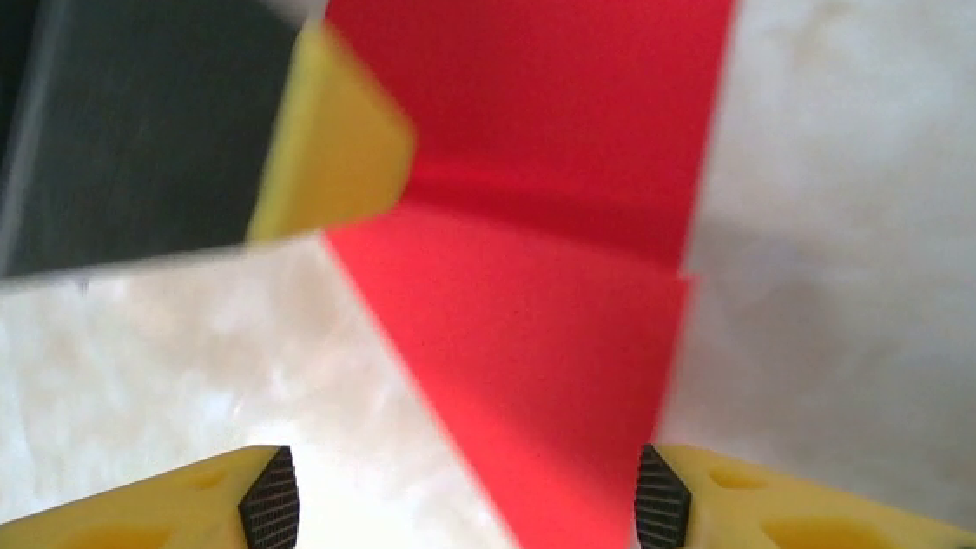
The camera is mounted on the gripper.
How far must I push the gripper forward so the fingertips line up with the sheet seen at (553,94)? 11.1 centimeters
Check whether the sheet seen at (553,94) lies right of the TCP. Yes
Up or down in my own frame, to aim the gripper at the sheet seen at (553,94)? Up
